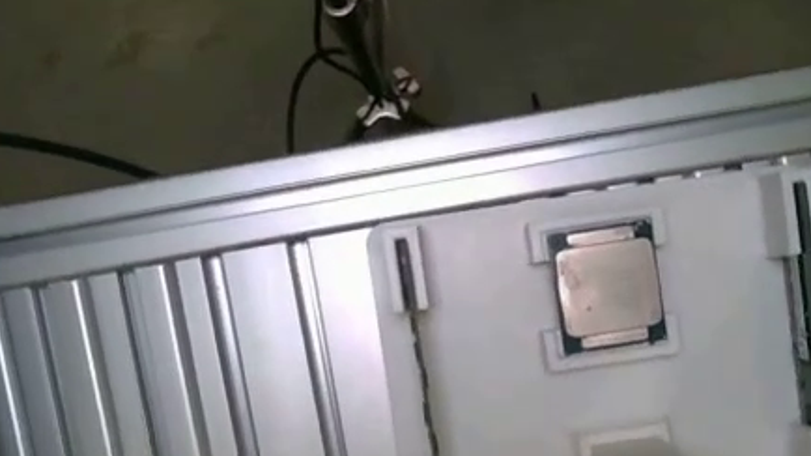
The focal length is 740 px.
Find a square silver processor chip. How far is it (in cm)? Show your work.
Pixel: (606, 268)
Edges: (600, 228), (615, 345)
Apparent span = sqrt((615 - 600)**2 + (345 - 228)**2) = 118 px
True span ~ 5.0 cm
Depth = focal length * true span / apparent span = 740 * 5.0 / 118 = 31.4 cm
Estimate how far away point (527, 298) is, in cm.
32.4
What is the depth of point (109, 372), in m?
0.33
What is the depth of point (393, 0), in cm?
117.2
